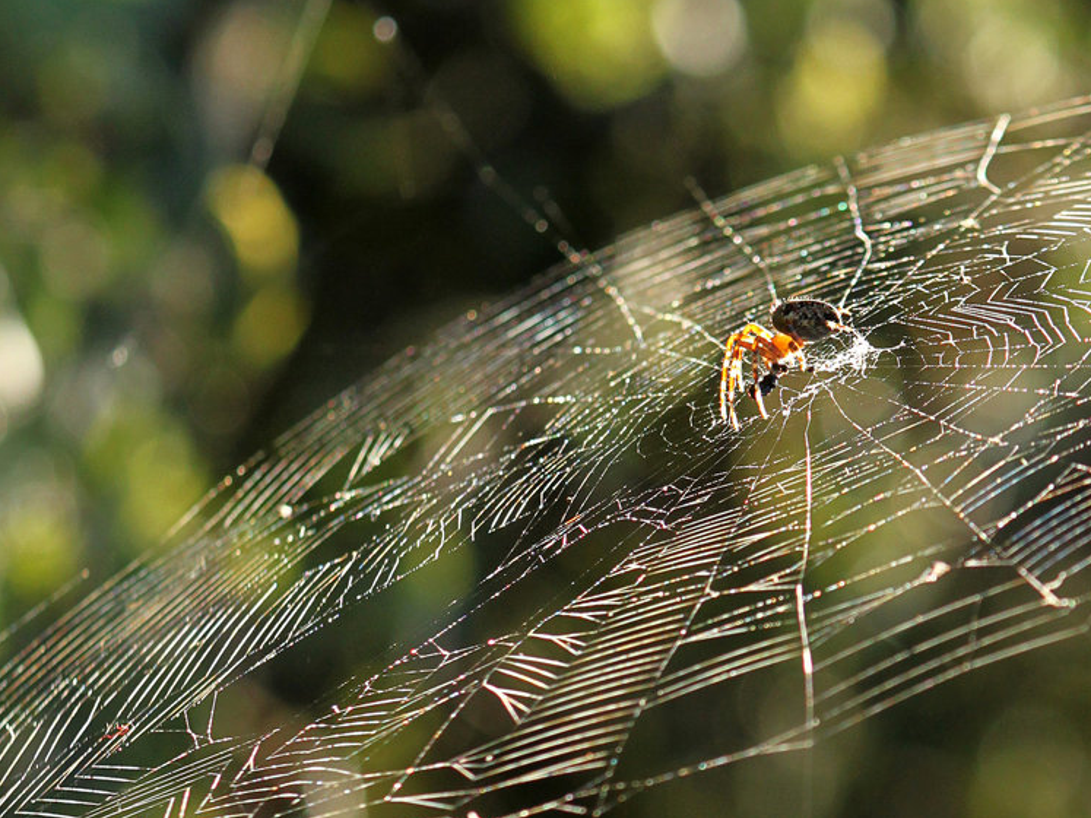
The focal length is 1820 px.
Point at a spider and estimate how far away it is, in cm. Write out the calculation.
Pixel: (773, 349)
Opposite edges: (719, 399), (830, 304)
Size in the image = √((830 − 719)² + (399 − 304)²) = 146 px
Physical size ≈ 1.4 cm
Depth = focal length × physical size ÷ size in the image = 1820 × 1.4 ÷ 146 = 17.5 cm
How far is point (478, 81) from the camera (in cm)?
21.2
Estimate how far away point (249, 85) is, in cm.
19.4
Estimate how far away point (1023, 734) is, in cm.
20.3
